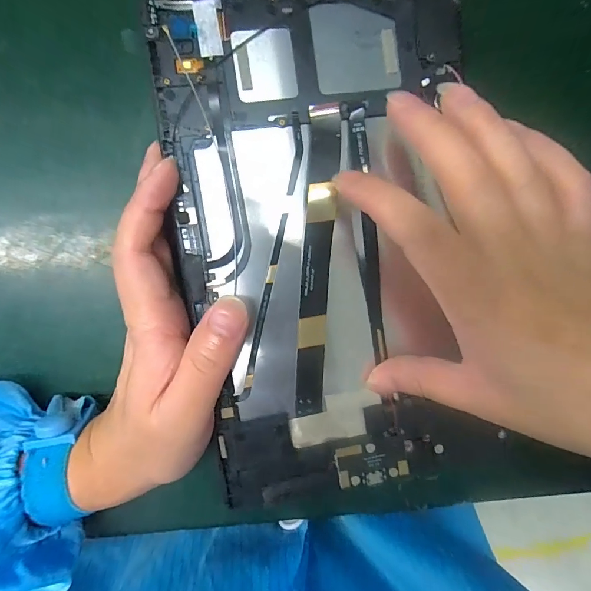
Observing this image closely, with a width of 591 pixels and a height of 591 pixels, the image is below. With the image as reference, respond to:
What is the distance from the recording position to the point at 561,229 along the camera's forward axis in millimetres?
148

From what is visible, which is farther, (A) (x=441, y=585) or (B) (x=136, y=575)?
(B) (x=136, y=575)

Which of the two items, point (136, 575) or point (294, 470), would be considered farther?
point (136, 575)

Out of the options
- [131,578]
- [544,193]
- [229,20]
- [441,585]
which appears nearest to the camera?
[544,193]

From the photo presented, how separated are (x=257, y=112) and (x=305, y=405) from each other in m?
0.145

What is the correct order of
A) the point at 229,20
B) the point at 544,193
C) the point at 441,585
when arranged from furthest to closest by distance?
the point at 441,585, the point at 229,20, the point at 544,193

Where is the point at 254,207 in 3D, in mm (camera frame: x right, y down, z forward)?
(-19, -43, 183)

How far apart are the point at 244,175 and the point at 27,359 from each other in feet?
0.558

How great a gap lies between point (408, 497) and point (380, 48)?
0.886ft

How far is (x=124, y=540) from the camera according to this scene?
0.276 meters

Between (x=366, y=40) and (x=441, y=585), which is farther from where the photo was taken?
(x=441, y=585)

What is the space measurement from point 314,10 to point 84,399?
232mm

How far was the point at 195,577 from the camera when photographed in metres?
0.225

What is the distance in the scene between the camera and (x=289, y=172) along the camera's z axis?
0.602 feet

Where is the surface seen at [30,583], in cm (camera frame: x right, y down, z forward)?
(-11.9, 12.9, 17.5)

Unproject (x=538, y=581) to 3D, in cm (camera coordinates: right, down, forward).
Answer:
(67.7, 79.5, 105.4)

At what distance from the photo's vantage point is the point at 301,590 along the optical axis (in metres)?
0.207

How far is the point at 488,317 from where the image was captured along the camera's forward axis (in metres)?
0.141

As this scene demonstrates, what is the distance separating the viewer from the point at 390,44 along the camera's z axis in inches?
7.22

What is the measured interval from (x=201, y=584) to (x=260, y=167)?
0.758 ft

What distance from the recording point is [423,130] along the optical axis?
5.81 inches

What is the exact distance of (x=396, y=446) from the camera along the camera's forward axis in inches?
7.73

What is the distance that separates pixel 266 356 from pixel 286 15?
0.162 meters
